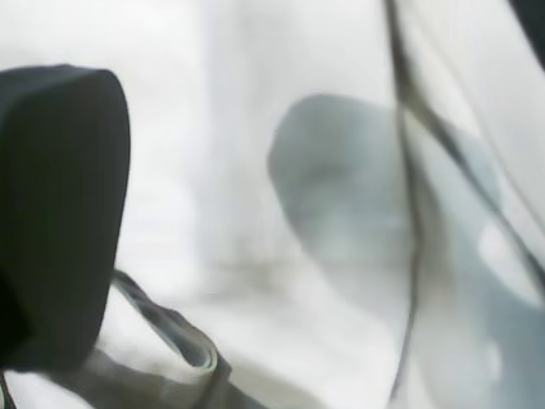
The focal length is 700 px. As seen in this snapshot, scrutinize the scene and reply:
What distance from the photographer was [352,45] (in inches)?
5.09

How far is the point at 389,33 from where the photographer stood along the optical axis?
12.4cm

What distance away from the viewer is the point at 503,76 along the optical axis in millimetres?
113

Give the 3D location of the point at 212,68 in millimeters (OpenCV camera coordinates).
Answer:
(-12, -29, 155)

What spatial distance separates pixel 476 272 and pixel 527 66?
0.039 meters

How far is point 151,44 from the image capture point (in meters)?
0.168

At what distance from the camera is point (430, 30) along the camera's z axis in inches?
4.77

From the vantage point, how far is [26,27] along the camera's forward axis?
6.83 inches

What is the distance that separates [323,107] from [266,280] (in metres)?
0.044

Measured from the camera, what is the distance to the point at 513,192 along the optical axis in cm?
11.6

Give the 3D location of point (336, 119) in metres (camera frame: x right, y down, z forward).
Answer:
(0.013, -0.017, 0.136)

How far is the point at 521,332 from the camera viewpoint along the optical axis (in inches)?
4.74

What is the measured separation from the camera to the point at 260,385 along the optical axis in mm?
174

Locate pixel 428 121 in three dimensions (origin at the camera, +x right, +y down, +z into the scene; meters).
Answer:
(0.029, -0.015, 0.125)

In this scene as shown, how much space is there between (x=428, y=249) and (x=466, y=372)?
0.084ft
